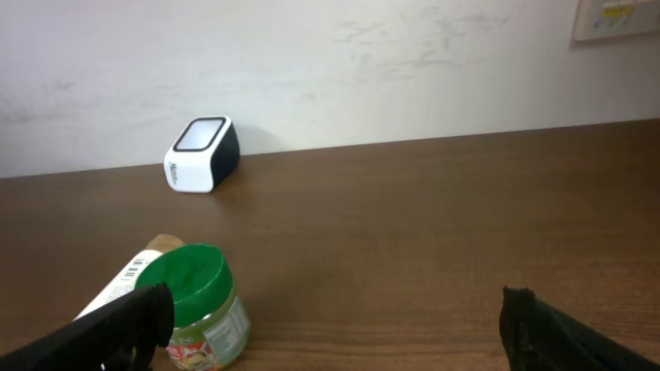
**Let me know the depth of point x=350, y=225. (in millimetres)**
about 414 mm

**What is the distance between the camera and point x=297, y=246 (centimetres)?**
about 39.2 cm

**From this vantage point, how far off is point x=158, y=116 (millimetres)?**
about 631 mm

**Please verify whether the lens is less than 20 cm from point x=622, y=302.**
nope

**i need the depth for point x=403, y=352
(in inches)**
about 10.2 in

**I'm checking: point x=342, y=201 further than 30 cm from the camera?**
yep

